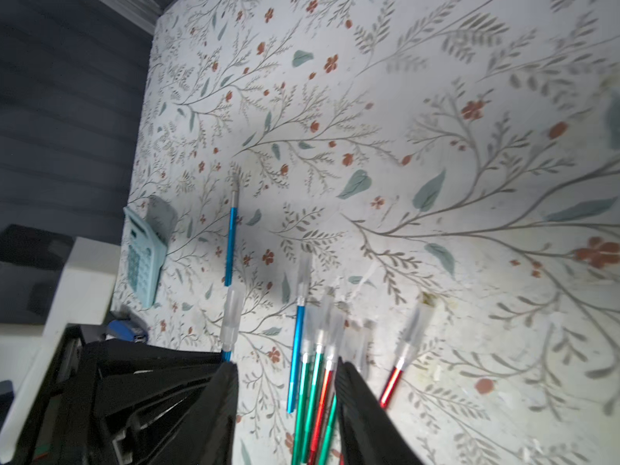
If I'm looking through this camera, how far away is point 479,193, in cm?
18.5 cm from the camera.
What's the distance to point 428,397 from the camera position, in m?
About 0.191 m.
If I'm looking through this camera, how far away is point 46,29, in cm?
45.2 cm, roughly.
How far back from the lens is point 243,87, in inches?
About 13.7 in.
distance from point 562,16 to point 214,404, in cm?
Looks like 26.4 cm.
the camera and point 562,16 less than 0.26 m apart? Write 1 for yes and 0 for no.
1
